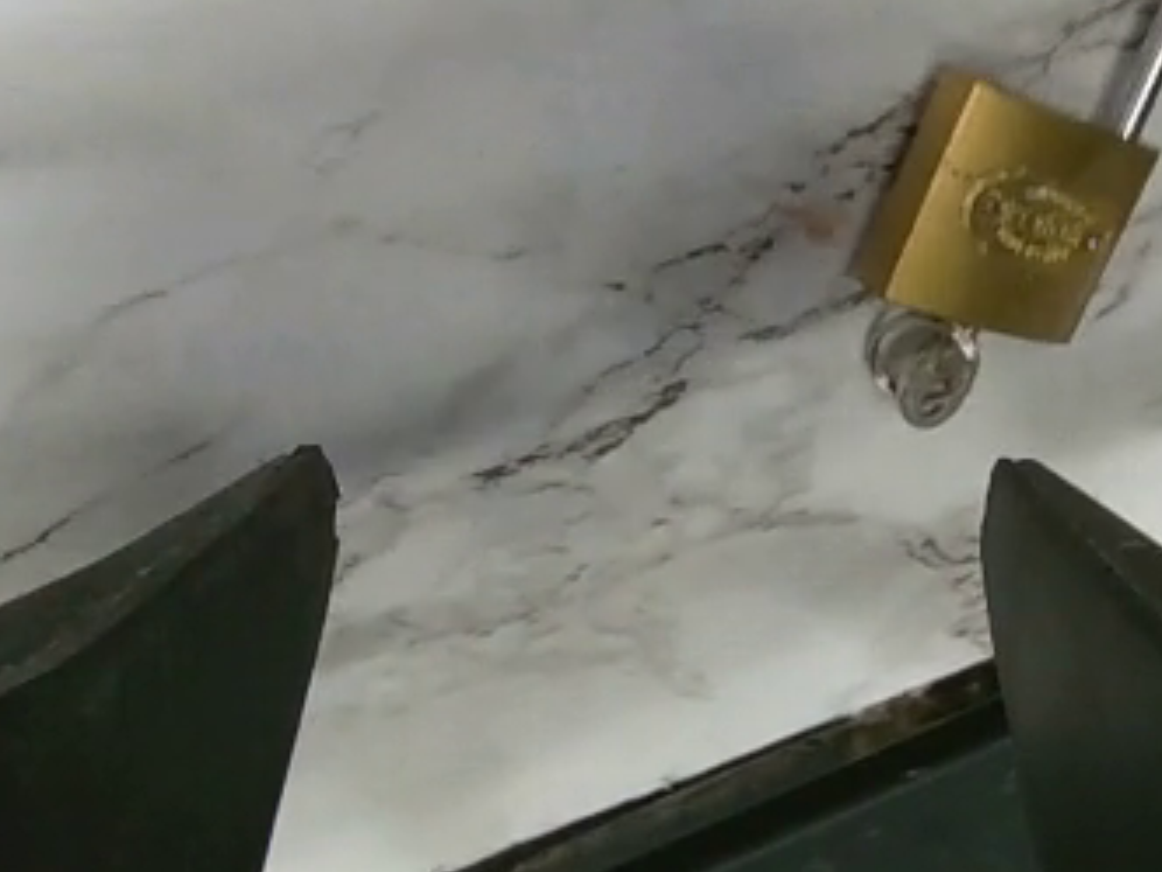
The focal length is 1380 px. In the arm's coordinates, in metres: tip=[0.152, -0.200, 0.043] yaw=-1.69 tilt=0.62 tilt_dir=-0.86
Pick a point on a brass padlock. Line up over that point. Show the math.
Brass padlock: pixel (992, 236)
Going straight down, the gripper lands at: (556, 371)
Gap right in the image ≈ 0.057 m
Gap up in the image ≈ 0.014 m
Image right, in the arm's axes = (cos(yaw), sin(yaw)) = (cos(-1.69), sin(-1.69)) = (-0.119, -0.993)
Image up, in the arm's axes = (-sin(yaw), cos(yaw)) = (0.993, -0.119)
Move = gap right × image right + gap up × image up = 0.057 × (-0.119, -0.993) + 0.014 × (0.993, -0.119) = (0.007, -0.058) m
Target = tip + move = (0.152, -0.200) + (0.007, -0.058) = (0.159, -0.258) m
Distance to move = √(0.007² + (-0.058)²) = 0.058 m
Lined up already (within 0.02 m)? 0.058 ≥ 0.02, so no
